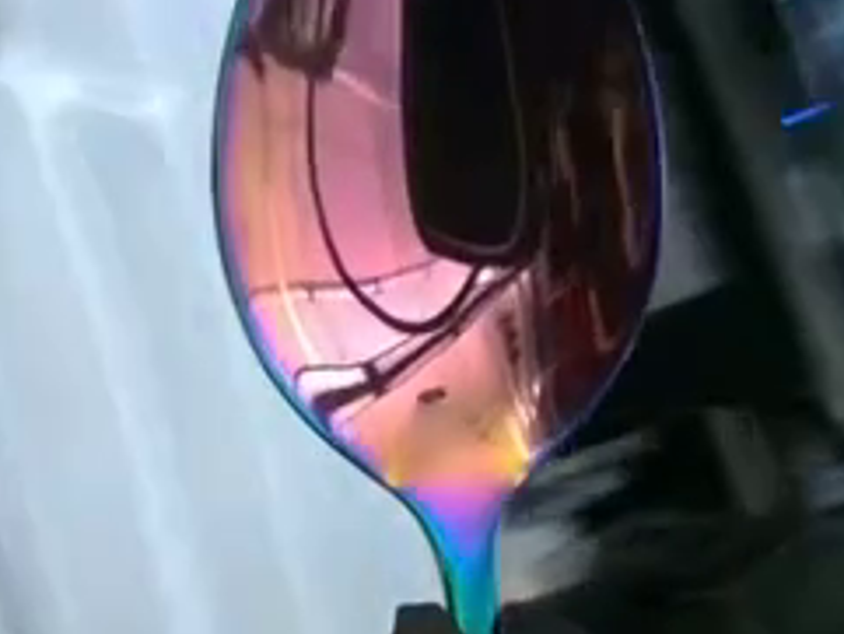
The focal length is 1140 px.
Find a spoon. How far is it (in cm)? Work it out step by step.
Pixel: (436, 131)
Opposite edges: (229, 271), (653, 271)
Apparent size = 653 - 229 = 424 px
Actual size ≈ 3.6 cm
Distance = focal length × actual size / apparent size = 1140 × 3.6 / 424 = 9.7 cm
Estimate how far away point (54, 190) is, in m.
0.284
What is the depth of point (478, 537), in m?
0.097
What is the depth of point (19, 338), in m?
0.276
